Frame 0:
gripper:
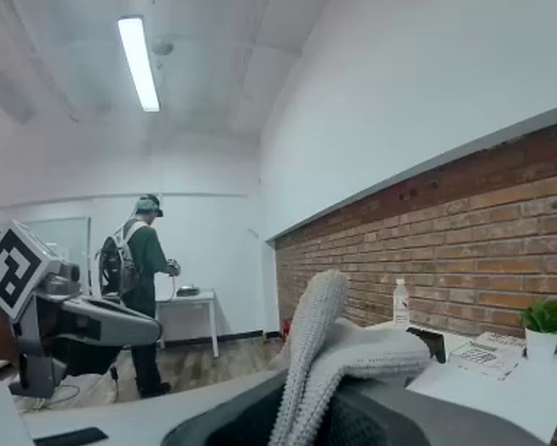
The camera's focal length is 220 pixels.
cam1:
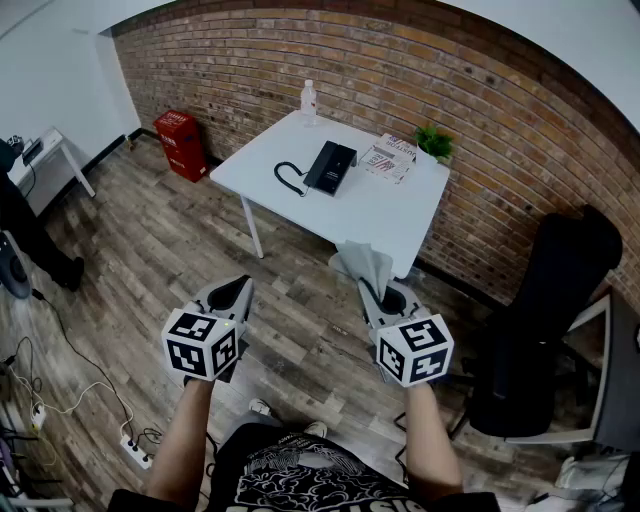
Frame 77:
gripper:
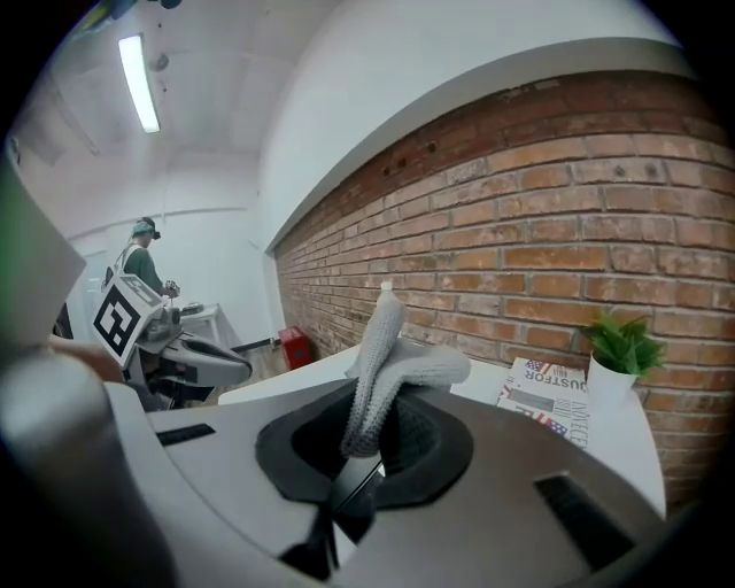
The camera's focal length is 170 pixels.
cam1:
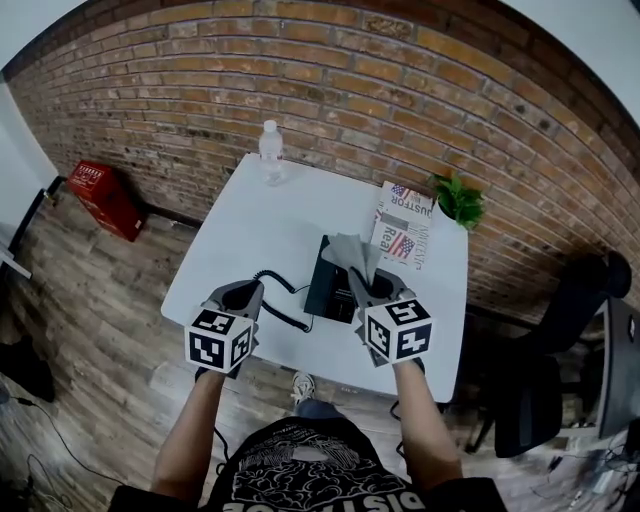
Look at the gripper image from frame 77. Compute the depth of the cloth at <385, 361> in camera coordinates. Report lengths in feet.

0.3

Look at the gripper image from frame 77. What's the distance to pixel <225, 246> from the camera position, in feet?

6.7

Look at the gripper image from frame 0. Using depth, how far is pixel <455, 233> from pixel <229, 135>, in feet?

11.2

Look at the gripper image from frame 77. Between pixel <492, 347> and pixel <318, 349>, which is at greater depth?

pixel <318, 349>

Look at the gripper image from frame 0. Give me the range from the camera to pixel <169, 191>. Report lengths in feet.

10.0

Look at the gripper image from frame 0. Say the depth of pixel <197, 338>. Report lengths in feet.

8.8

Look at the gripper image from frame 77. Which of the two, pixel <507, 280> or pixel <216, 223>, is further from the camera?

pixel <216, 223>

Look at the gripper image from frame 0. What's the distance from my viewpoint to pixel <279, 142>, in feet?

8.2

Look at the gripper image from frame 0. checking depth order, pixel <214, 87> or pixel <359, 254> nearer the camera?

pixel <359, 254>

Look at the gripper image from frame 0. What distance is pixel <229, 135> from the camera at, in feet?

11.3

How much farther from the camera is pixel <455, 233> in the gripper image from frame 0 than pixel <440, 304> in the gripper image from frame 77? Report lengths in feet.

0.7

